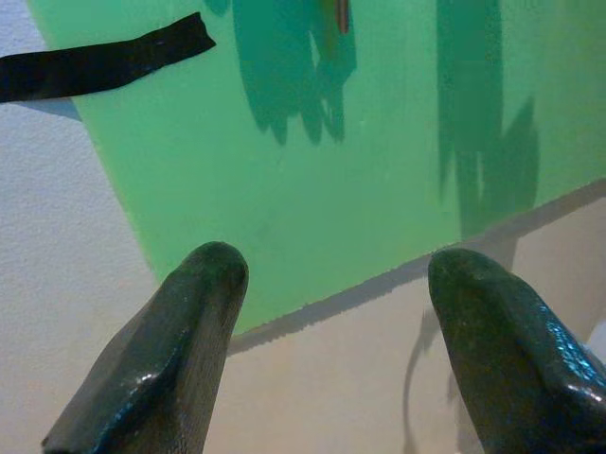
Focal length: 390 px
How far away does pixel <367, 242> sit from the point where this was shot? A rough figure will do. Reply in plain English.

Maybe 265 millimeters.

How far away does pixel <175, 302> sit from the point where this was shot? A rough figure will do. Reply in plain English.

Maybe 69 millimeters.

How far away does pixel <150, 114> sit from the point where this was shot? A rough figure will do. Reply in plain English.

Maybe 173 millimeters.

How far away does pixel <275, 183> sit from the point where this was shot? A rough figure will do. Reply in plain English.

Maybe 213 millimeters.

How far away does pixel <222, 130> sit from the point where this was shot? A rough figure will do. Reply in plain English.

Maybe 188 millimeters.

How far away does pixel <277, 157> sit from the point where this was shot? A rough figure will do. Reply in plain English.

Maybe 207 millimeters.

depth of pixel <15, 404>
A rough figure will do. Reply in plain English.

Somewhere near 215 millimeters.

